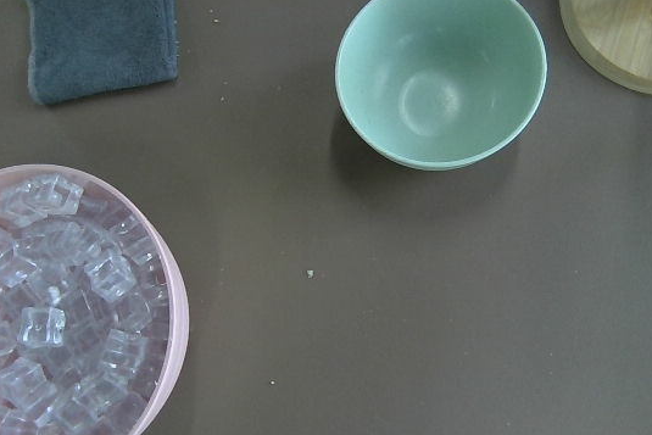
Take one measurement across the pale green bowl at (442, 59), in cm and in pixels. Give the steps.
Physical size ~ 13.2 cm
Edge pixels: (371, 1), (510, 140)
Size in pixels = sqrt((510 - 371)**2 + (140 - 1)**2) = 197 px
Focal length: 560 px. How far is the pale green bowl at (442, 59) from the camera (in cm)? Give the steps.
Depth = focal length * physical size / size in pixels = 560 * 13.2 / 197 = 37.5 cm
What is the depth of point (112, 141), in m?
0.454
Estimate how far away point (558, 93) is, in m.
0.408
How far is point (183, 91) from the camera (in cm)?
45.2
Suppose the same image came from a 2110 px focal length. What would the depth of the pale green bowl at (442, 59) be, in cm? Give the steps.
Depth = focal length * physical size / size in pixels = 2110 * 13.2 / 197 = 141.4 cm
